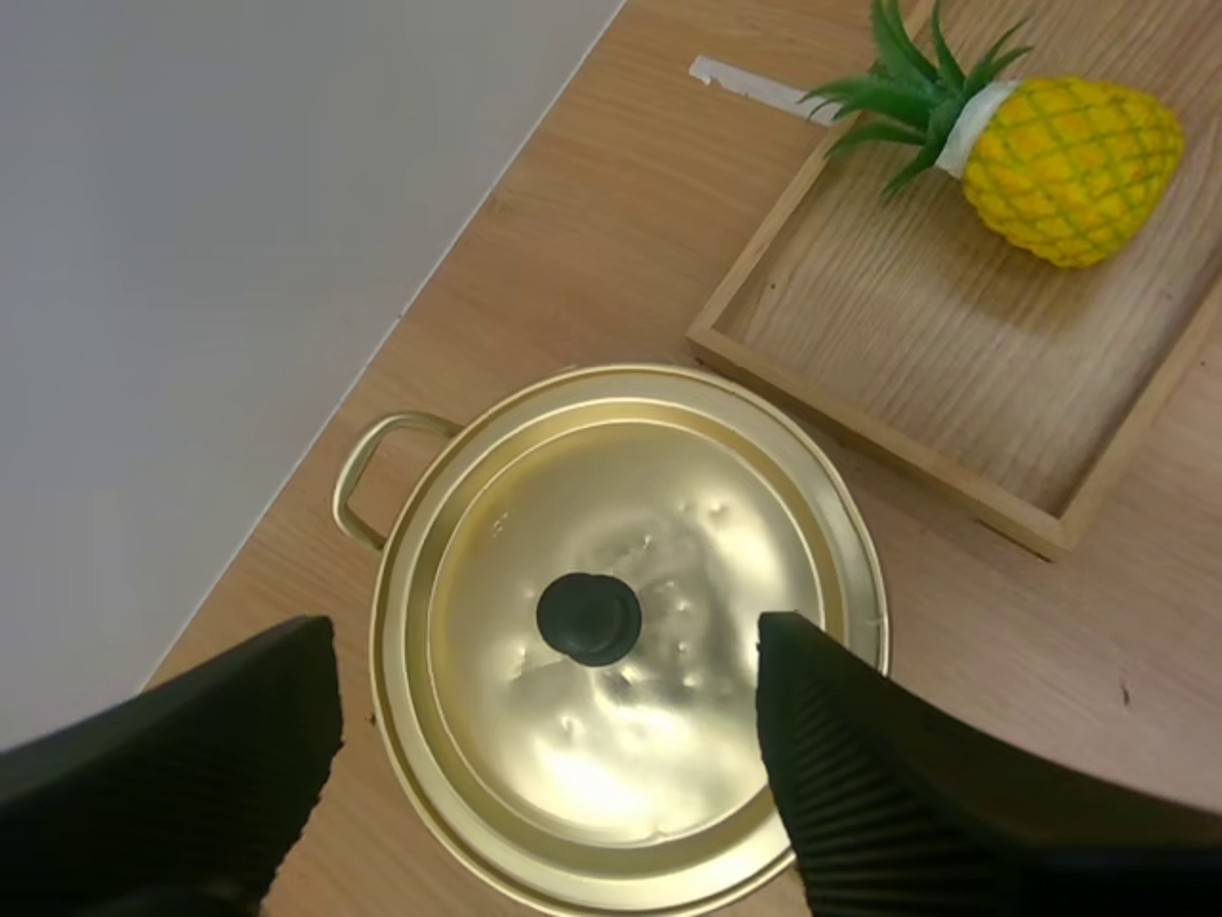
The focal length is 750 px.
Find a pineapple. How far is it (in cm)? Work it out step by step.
Location: (1066, 161)
Edge pixels: (871, 71), (1151, 212)
Apparent size = sqrt((1151 - 871)^2 + (212 - 71)^2) = 313 px
Physical size: about 10.7 cm
Distance from the camera = focal length * physical size / apparent size = 750 * 10.7 / 313 = 25.6 cm
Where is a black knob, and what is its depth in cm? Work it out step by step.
Location: (587, 616)
Edge pixels: (589, 574), (589, 665)
Apparent size = 665 - 574 = 91 px
Physical size: about 2.7 cm
Distance from the camera = focal length * physical size / apparent size = 750 * 2.7 / 91 = 22.3 cm
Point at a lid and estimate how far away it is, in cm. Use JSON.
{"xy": [583, 472], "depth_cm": 25.1}
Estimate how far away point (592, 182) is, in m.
0.365
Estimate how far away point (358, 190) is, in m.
0.316
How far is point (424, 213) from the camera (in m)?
0.354
